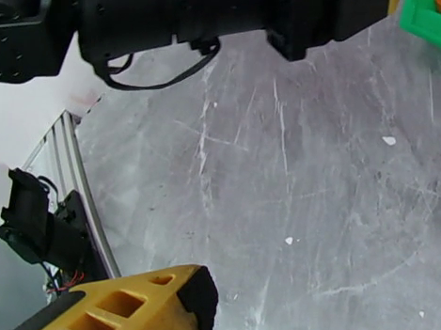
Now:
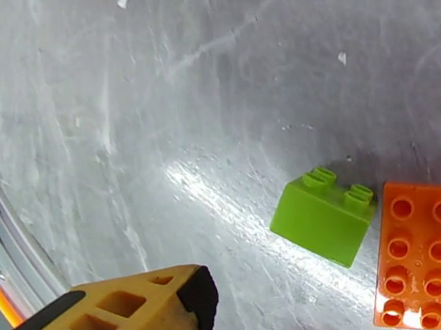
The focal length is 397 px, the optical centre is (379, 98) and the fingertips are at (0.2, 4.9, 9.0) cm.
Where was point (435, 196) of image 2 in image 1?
out of view
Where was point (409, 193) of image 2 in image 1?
out of view
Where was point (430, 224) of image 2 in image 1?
out of view
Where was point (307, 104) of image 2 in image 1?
out of view
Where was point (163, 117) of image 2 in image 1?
[305, 316]
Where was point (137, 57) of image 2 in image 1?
[295, 278]
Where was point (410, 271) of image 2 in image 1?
out of view
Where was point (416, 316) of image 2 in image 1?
out of view
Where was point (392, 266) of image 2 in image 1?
out of view
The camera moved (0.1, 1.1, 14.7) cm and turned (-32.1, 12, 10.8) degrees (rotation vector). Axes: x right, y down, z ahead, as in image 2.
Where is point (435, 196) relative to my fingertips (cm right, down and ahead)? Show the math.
In image 1: out of view, so can't triangulate
Estimated depth ≈ 14.6 cm
Right of the camera = (x - centre x) * depth / focal length = (435 - 379) * 14.6 / 397 = 2.1 cm
Down from the camera = (y - centre y) * depth / focal length = (196 - 98) * 14.6 / 397 = 3.6 cm
From the fingertips = (right, down, depth) - fingertips = (2.1, 3.6, 14.6) - (0.2, 4.9, 9.0) = (1.9, -1.3, 5.6) cm
Would closing now pinch that exact spot? no
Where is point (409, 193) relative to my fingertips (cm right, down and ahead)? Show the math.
In image 1: out of view, so can't triangulate
Estimated depth ≈ 14.7 cm
Right of the camera = (x - centre x) * depth / focal length = (409 - 379) * 14.7 / 397 = 1.1 cm
Down from the camera = (y - centre y) * depth / focal length = (193 - 98) * 14.7 / 397 = 3.5 cm
From the fingertips = (right, down, depth) - fingertips = (1.1, 3.5, 14.7) - (0.2, 4.9, 9.0) = (0.9, -1.4, 5.7) cm
Would closing now pinch that exact spot? no
